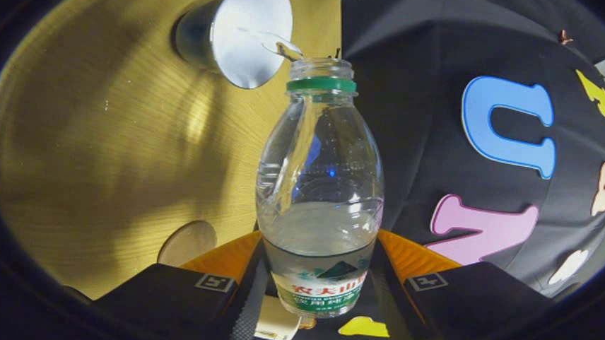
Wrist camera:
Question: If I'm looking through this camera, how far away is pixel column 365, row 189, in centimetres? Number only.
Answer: 9.9

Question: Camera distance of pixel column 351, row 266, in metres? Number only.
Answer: 0.106

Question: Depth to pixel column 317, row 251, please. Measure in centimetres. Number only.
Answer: 10.1

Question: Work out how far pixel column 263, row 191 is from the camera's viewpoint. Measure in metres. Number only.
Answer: 0.108

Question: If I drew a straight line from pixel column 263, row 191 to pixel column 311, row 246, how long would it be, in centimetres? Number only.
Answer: 3.6

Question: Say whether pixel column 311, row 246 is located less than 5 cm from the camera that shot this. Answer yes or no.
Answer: No

